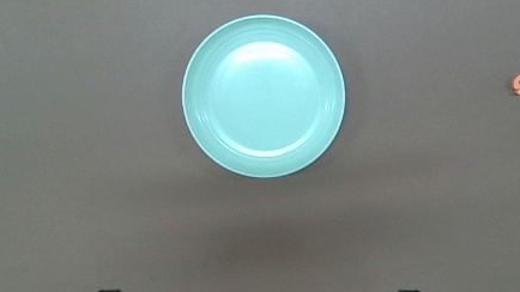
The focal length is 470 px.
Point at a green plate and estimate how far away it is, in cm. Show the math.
Position in the image: (262, 96)
Edge pixels: (255, 15), (271, 177)
Size in pixels = sqrt((271 - 255)^2 + (177 - 15)^2) = 163 px
Real size ≈ 19.8 cm
Distance = focal length * real size / size in pixels = 470 * 19.8 / 163 = 57.1 cm
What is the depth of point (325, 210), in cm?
60.6
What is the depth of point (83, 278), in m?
0.61
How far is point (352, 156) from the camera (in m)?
0.60
